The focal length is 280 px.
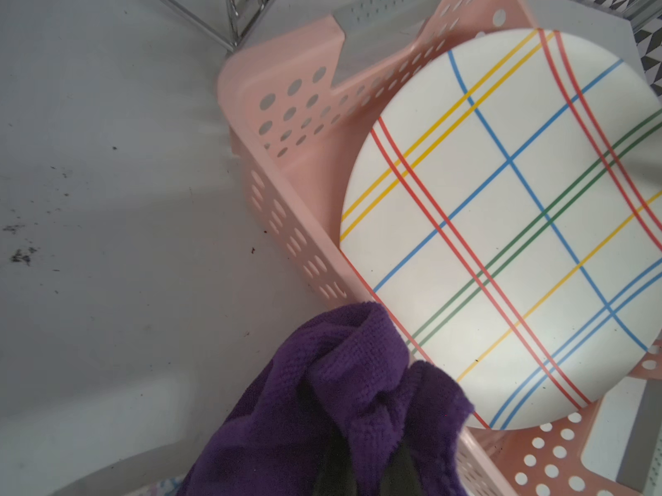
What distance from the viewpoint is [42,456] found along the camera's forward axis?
13.1 cm

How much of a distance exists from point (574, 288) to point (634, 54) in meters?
0.594

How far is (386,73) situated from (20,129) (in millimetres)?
212

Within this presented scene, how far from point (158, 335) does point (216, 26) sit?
7.63 inches

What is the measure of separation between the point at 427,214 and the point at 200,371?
166 millimetres

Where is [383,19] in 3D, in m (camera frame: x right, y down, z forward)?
(0.027, -0.109, 0.144)

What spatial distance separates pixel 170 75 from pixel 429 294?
21.6 centimetres

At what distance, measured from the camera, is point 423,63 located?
0.687 feet

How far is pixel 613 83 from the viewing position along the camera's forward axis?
0.182 m

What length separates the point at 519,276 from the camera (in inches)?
7.35

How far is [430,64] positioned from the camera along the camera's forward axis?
0.588 feet

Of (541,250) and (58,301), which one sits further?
(541,250)

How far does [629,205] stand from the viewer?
185mm

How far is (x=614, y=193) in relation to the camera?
0.607 feet

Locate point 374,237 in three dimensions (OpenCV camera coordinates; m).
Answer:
(0.029, -0.006, 0.183)

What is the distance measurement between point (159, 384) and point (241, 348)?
0.146ft

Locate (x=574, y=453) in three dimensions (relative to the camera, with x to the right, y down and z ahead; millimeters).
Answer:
(167, 132, 181)

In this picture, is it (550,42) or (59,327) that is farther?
(550,42)

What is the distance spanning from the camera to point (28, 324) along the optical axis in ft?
0.455

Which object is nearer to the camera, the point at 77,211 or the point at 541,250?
the point at 77,211

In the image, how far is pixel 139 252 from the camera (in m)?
0.160
